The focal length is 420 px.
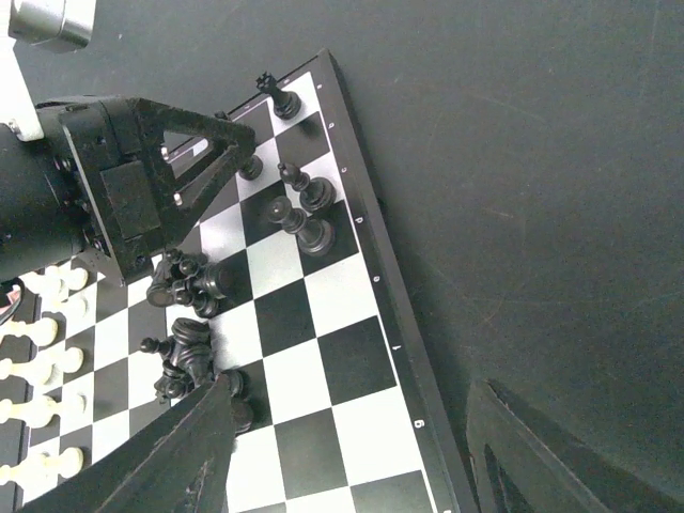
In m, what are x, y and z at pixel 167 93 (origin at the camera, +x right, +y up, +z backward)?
(-0.145, 0.139, -0.352)

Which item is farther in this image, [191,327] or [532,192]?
[191,327]

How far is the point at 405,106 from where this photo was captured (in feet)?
0.761

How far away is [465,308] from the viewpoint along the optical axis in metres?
0.183

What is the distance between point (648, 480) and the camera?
138 millimetres

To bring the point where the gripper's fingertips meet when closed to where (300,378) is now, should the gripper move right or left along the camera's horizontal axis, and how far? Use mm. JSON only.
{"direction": "left", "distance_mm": 20}

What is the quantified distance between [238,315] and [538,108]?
18.0 cm

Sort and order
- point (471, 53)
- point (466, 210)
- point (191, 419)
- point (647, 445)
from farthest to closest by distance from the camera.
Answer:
1. point (471, 53)
2. point (466, 210)
3. point (647, 445)
4. point (191, 419)

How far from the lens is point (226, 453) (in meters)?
0.089

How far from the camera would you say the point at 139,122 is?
0.540 ft

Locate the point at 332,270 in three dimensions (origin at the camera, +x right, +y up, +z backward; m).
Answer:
(-0.002, -0.006, -0.202)

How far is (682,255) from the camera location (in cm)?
15.2

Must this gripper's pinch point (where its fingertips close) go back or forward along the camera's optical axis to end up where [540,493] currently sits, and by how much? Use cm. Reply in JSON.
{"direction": "back", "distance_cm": 3.4}

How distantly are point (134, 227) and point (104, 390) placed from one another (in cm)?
14.4

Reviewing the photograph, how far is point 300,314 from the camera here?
20.3 centimetres

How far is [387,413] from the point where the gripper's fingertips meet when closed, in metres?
0.081

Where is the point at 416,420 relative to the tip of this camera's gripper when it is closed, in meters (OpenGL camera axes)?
(0.028, -0.030, -0.068)

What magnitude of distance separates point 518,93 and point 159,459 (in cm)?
21.3

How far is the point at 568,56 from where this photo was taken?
197mm

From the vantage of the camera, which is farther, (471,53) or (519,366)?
(471,53)

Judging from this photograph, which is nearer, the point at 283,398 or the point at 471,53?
the point at 283,398

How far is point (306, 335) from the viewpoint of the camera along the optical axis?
19.8 centimetres

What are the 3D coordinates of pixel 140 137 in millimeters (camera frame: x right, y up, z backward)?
(-78, 48, -165)

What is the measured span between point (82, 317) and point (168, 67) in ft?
0.738

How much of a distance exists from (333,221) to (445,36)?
12.6 centimetres

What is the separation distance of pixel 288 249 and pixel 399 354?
81mm

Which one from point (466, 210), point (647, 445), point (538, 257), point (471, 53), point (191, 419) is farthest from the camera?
point (471, 53)
